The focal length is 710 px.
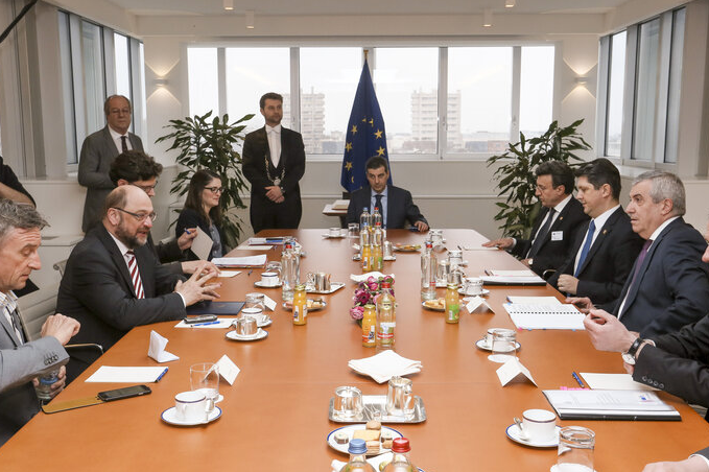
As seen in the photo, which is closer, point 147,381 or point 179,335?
point 147,381

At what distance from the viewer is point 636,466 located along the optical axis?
66.2 inches

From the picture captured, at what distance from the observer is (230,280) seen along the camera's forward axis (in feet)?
13.3

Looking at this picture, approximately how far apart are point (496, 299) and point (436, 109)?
7331 mm

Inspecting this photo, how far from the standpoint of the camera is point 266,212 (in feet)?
23.3

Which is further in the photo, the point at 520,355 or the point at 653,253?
the point at 653,253

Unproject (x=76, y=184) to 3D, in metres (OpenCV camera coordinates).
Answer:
(-2.67, -0.50, 6.89)

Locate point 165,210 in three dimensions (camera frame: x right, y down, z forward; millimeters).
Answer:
(-2427, -328, 9183)

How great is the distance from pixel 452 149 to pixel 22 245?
8.66 m

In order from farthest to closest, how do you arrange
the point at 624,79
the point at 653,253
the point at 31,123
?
1. the point at 624,79
2. the point at 31,123
3. the point at 653,253

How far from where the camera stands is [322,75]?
1049 centimetres

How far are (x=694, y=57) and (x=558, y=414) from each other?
6.45m

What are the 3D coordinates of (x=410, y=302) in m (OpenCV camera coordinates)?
(0.28, 0.32, 3.47)

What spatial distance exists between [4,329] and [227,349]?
0.76 m

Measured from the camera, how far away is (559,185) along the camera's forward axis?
16.4ft

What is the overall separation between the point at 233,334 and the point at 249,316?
0.10 metres

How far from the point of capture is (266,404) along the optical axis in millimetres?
2092

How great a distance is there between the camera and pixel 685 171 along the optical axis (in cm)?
737

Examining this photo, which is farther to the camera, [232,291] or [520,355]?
[232,291]

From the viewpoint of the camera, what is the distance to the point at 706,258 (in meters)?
2.31

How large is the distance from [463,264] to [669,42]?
526 centimetres

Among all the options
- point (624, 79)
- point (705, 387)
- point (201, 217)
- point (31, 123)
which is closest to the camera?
point (705, 387)

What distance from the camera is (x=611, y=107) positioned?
10.0m
